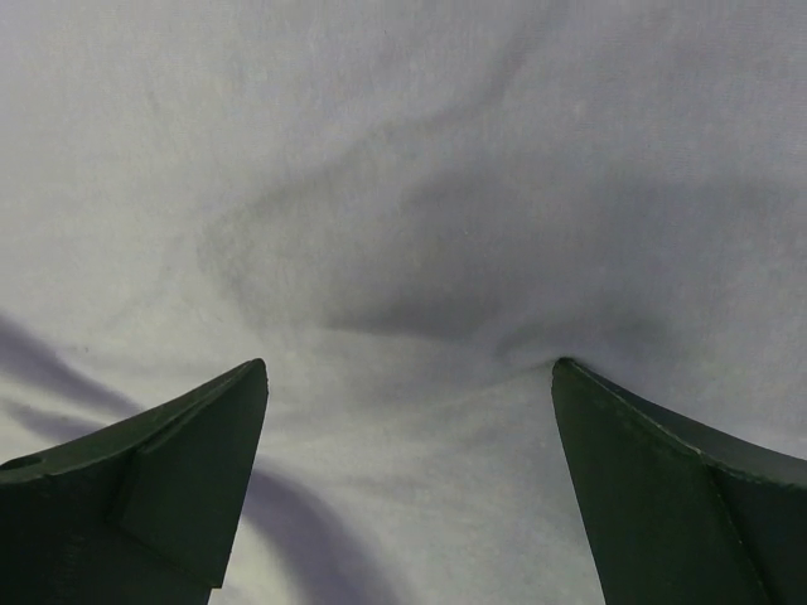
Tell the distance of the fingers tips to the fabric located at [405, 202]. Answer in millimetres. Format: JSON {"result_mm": 49}
